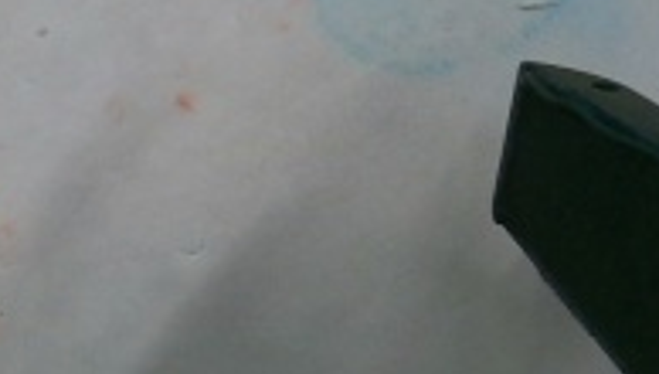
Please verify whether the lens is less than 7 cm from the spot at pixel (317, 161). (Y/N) N
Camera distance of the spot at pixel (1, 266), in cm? approx. 12.9 cm
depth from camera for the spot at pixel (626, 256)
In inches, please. approx. 3.3 in
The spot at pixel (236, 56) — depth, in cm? approx. 13.9 cm
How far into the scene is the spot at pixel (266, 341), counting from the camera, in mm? approx. 115 mm
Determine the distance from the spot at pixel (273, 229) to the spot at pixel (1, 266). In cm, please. approx. 5.2 cm
